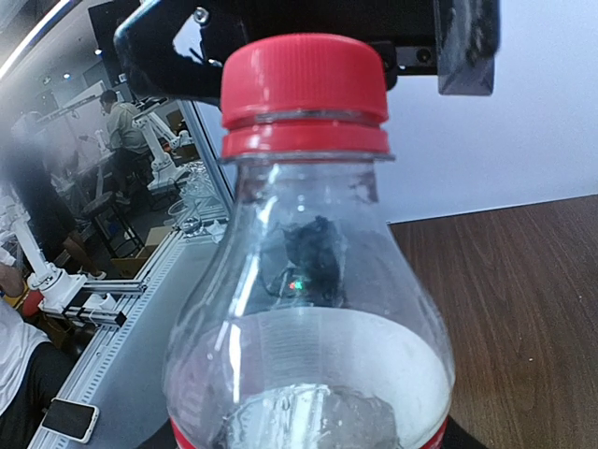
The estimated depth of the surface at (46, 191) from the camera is 82.4in.
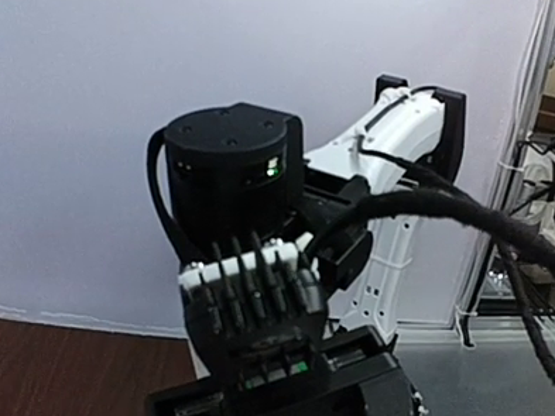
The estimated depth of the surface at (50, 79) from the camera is 25.8in.
